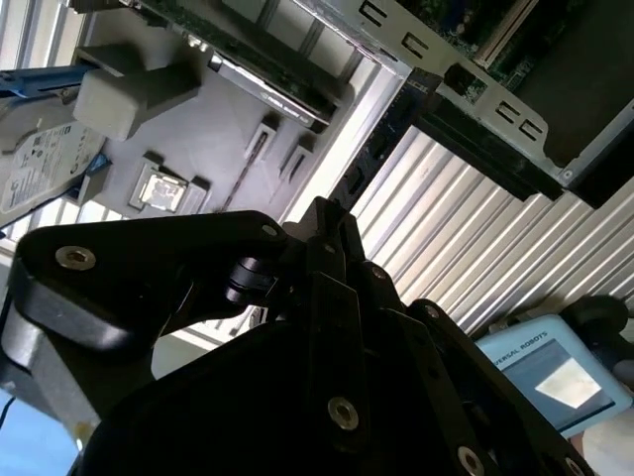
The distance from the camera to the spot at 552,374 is 17.6 inches.
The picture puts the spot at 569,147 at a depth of 8.2 inches.
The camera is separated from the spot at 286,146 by 13.7 inches.
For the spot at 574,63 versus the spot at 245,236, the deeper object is the spot at 574,63.
